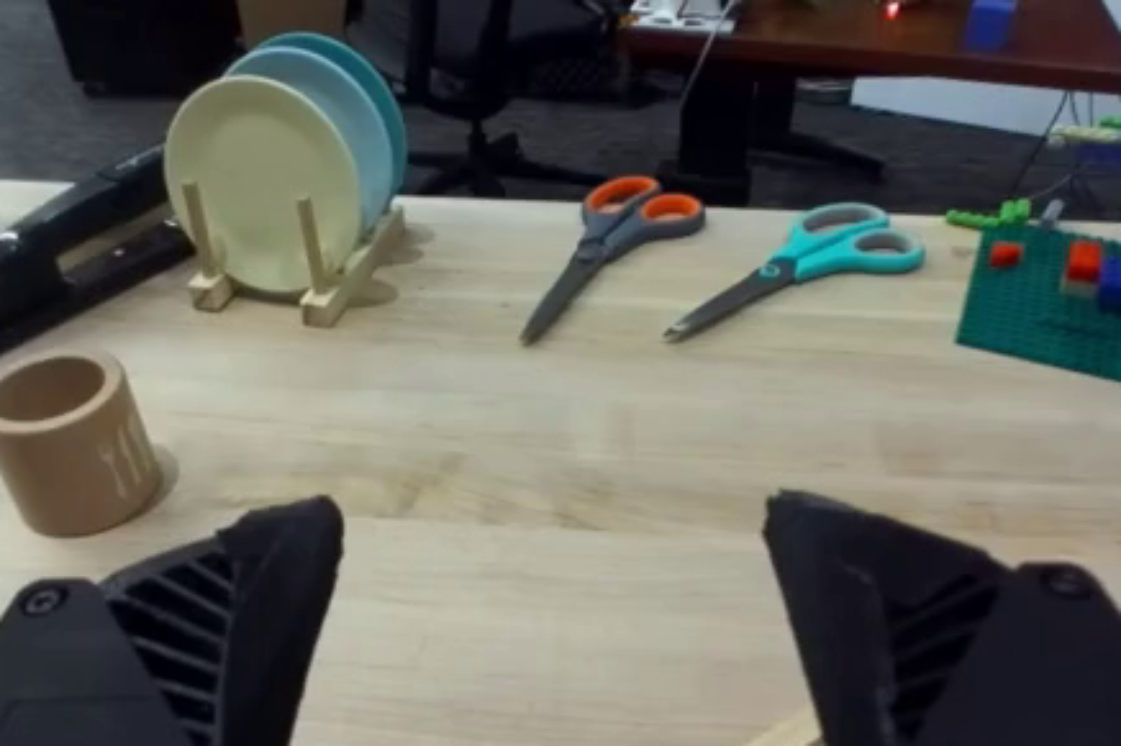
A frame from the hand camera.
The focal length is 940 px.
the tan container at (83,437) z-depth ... 372 mm
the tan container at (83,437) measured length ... 80 mm
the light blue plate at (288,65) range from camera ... 513 mm
